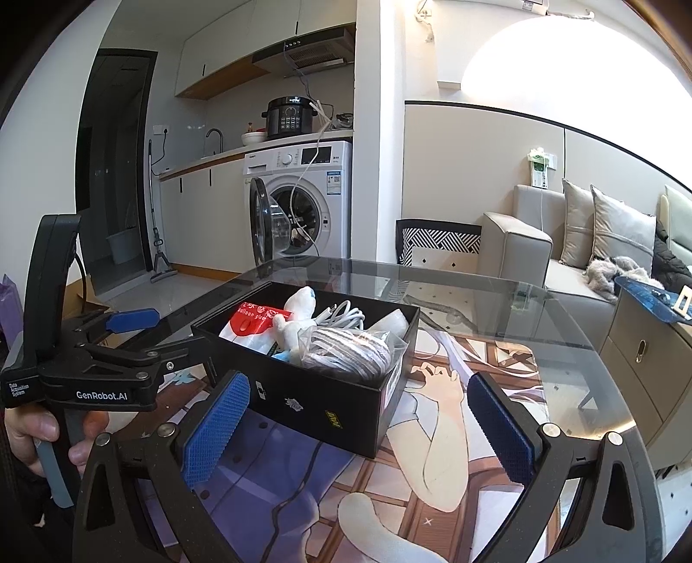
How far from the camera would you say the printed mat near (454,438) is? around 18.7 cm
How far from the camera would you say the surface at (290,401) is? around 18.0 cm
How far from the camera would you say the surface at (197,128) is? around 180.9 cm
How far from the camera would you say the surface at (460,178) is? around 139.2 cm
